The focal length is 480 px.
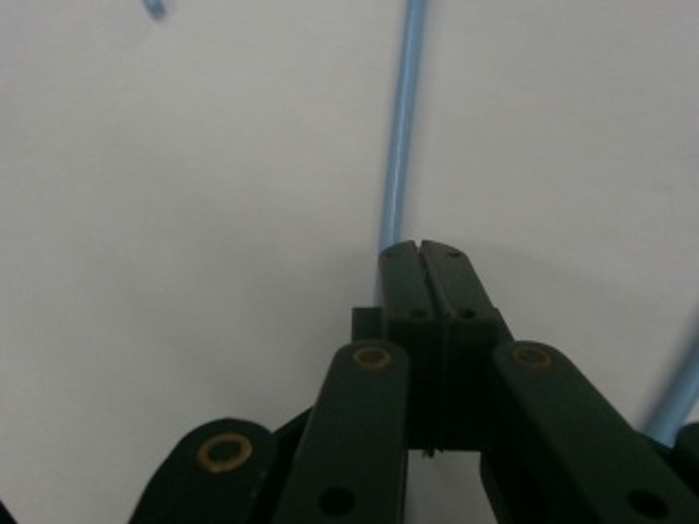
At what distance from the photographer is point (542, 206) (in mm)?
109

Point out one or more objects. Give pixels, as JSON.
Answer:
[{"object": "hanger", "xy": [400, 132]}]

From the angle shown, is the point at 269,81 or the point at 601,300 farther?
the point at 269,81

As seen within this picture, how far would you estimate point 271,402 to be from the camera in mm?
120

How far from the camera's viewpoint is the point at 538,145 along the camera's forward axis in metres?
0.11

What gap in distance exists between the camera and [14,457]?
135mm

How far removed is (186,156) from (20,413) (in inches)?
3.34

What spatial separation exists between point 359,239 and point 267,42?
0.195 ft

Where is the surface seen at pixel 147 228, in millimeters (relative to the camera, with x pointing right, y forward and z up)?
(-55, 131, 9)

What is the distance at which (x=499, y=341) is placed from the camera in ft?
0.24

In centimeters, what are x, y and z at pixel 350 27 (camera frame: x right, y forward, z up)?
(0.0, 12.3, 6.1)

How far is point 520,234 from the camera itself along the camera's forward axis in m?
0.11

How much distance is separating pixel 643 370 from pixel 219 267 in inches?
4.11

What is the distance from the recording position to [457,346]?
74mm

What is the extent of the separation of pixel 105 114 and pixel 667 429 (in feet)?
0.54

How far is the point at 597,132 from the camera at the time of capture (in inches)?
4.25
